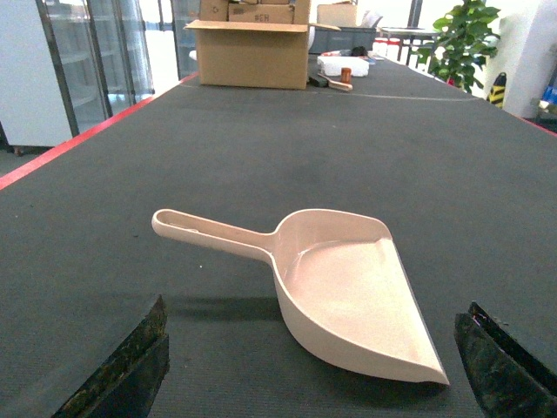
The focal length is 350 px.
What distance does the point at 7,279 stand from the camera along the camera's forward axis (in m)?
0.412

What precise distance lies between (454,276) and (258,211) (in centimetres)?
30.0

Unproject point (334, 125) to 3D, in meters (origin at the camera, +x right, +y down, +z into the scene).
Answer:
(0.136, -0.261, 1.000)

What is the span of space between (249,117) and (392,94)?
634mm

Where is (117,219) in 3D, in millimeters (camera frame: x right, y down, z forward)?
(-263, 3, 538)

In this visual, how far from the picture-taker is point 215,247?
353 mm

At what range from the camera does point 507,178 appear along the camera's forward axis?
687 mm

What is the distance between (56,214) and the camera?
54.8 centimetres

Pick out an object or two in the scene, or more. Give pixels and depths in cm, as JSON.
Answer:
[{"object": "tray", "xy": [348, 287], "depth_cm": 40.8}]

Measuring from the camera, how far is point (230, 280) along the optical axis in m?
0.417

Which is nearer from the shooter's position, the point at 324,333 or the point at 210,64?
the point at 324,333

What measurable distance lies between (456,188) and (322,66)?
1.444 m

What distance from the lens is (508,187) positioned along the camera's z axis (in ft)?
2.117

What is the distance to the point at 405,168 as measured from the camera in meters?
0.729

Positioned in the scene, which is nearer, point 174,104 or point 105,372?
point 105,372

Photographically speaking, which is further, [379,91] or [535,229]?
[379,91]

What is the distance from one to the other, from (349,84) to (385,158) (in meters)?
0.805

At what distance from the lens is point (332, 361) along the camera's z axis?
31.2 cm
